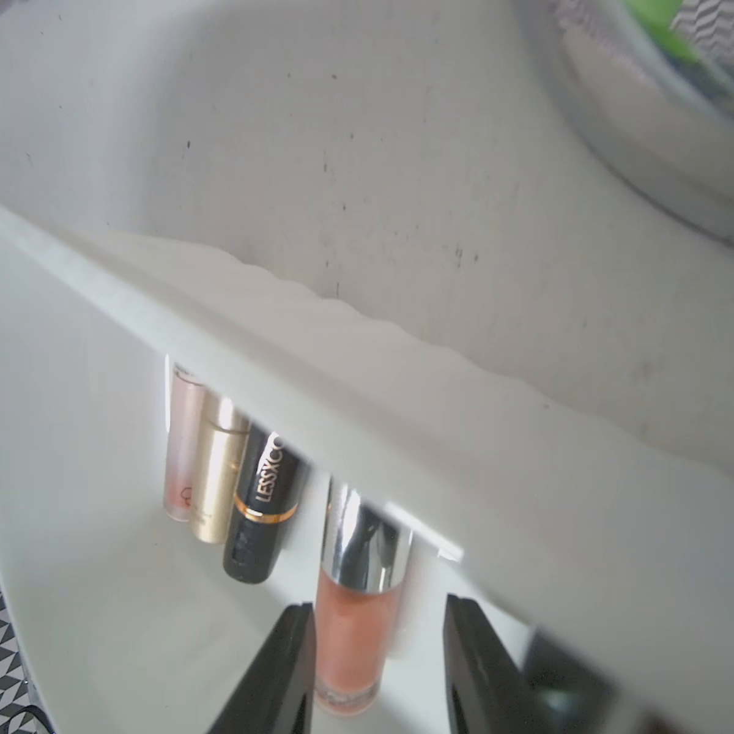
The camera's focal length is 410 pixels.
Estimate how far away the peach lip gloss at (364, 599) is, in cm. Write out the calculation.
True size ≈ 2.3 cm
Opposite edges: (317, 594), (400, 604)
Size in the image = √((400 - 317)² + (604 - 594)²) = 84 px
Distance from the camera = focal length · true size / size in the image = 410 · 2.3 / 84 = 11.2 cm
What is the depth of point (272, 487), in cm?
12.2
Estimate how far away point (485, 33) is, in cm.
8.2
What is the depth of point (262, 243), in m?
0.13
